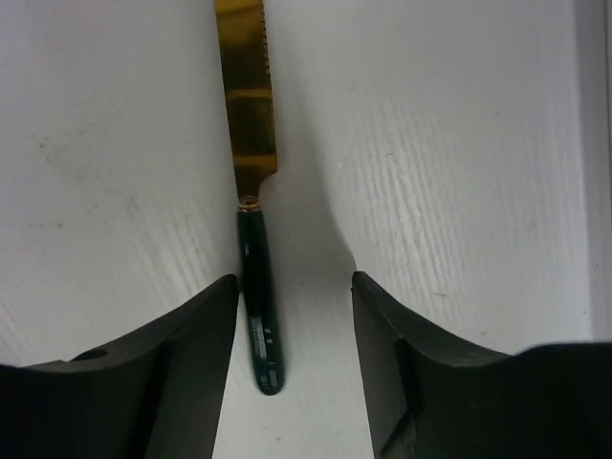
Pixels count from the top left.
- the dark green handle distance (gripper tips): 0.014 m.
- distance, fingertips to the knife: 0.094 m.
